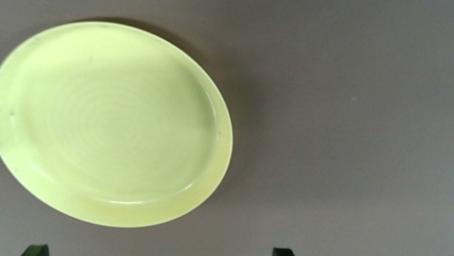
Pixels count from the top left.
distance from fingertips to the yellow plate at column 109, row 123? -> 157 millimetres
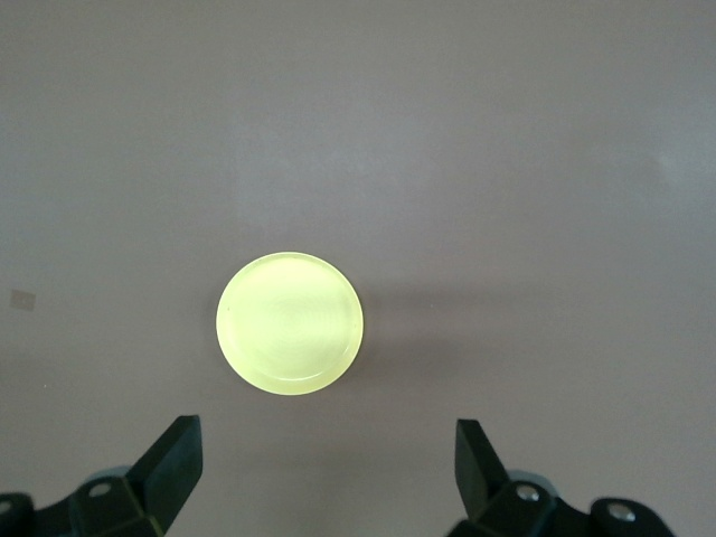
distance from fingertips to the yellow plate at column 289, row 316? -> 406 millimetres
